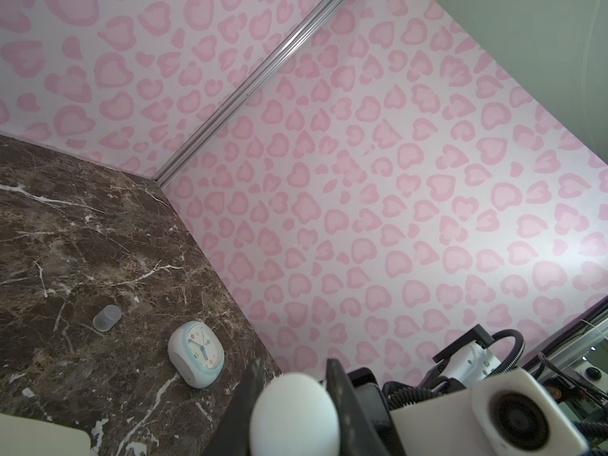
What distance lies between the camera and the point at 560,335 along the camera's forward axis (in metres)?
0.632

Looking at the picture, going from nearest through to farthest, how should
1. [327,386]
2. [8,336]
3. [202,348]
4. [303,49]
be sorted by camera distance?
[327,386] → [8,336] → [202,348] → [303,49]

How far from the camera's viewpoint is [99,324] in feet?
1.124

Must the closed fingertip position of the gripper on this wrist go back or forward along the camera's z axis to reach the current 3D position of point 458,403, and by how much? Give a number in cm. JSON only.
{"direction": "forward", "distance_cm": 5.1}

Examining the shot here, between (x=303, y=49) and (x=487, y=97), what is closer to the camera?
(x=487, y=97)

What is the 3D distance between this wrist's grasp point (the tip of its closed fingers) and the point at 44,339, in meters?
0.363

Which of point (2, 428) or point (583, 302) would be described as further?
point (583, 302)

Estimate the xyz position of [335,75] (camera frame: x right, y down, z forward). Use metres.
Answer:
(0.091, -0.422, 0.757)

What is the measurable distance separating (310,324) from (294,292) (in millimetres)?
97

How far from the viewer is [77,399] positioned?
0.912 feet

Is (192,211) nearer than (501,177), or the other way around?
(501,177)

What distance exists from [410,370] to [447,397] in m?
0.642

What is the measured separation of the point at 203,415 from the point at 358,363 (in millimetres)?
454

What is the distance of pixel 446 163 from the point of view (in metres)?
0.710

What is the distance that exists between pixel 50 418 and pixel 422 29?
103.1 centimetres

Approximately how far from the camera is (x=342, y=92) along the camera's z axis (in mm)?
753

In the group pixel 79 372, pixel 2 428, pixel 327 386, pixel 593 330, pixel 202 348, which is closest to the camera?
pixel 327 386

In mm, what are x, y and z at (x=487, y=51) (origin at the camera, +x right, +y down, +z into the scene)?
(489, -440, 705)

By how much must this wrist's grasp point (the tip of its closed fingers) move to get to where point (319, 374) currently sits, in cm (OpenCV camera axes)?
(4.8, 34.2, 64.0)

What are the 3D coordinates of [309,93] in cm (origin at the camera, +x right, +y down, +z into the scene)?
(1.3, -37.7, 76.7)

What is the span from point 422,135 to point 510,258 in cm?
37.3

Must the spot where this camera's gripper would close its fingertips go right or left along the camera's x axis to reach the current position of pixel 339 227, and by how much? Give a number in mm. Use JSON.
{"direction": "right", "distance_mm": 106}

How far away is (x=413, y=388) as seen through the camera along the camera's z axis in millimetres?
194

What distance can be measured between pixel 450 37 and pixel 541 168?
401 mm

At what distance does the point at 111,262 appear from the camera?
43.5 centimetres

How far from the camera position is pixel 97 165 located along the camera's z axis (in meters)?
0.575

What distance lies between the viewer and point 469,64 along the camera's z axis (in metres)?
0.709
